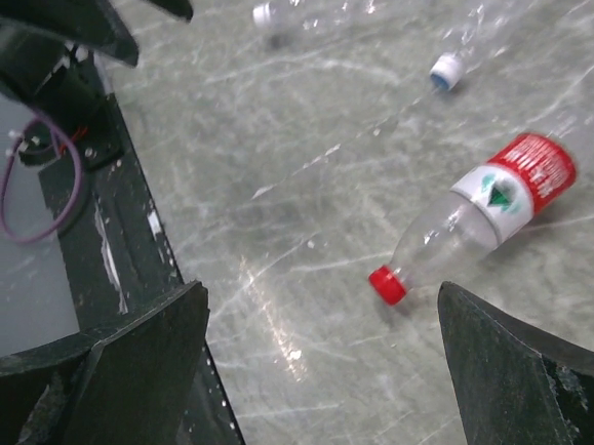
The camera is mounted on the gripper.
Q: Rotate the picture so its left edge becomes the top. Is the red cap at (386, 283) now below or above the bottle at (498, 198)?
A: above
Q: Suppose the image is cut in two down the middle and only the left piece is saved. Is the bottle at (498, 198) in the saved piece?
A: no
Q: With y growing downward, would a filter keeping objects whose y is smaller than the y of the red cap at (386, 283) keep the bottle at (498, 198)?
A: yes
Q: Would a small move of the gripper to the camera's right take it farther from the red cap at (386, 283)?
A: no
